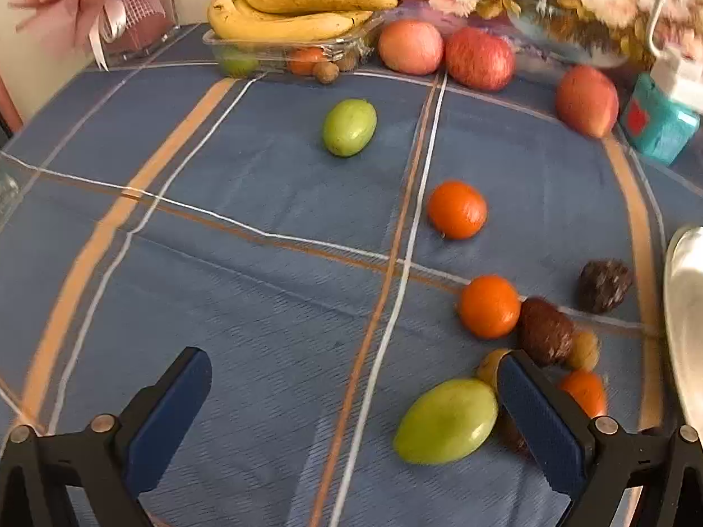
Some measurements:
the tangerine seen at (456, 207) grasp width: 0.04 meters
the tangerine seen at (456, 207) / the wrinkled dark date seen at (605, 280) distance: 0.11 meters
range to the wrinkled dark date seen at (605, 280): 0.18 meters
